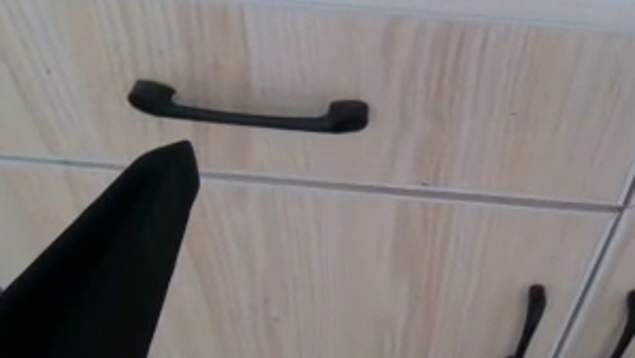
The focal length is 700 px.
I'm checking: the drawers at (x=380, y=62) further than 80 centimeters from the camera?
Nope.
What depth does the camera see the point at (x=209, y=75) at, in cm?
It's roughly 39.2 centimeters from the lens.
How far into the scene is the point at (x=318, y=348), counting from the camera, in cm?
I'd say 59.5 centimeters.
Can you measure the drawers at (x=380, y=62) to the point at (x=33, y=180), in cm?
~24.8 centimeters
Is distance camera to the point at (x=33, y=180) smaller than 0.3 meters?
Nope.
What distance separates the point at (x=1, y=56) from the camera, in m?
I'd say 0.407 meters.
